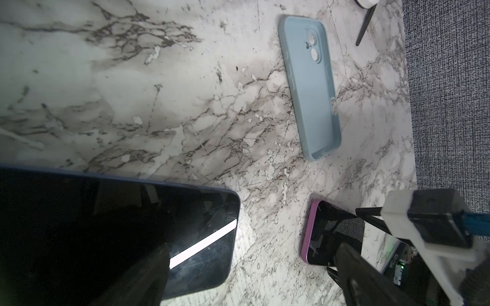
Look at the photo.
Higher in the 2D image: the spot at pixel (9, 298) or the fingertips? The fingertips
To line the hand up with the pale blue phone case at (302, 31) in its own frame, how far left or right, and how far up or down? Right: 6.3 cm, up: 12.1 cm
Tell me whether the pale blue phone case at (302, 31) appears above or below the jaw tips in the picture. Above
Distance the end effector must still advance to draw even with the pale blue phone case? Approximately 18.1 cm
